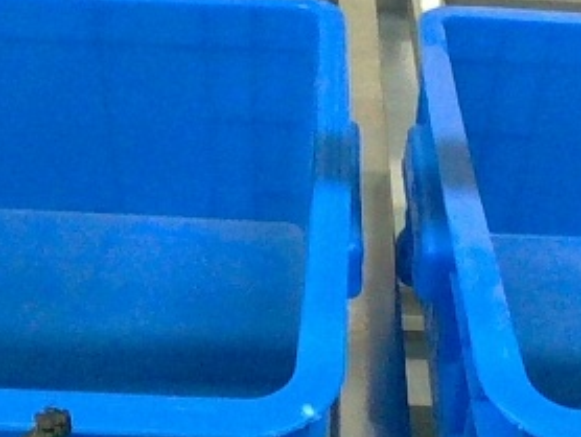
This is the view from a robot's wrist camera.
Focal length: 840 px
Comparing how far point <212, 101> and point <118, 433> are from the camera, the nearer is point <118, 433>.
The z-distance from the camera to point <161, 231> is 56.1 cm.
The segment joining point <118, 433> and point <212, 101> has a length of 31.4 cm.
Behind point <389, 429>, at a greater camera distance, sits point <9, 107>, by 11.6 cm.
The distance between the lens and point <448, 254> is 32.3 cm.
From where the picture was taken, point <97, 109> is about 52.7 cm away.
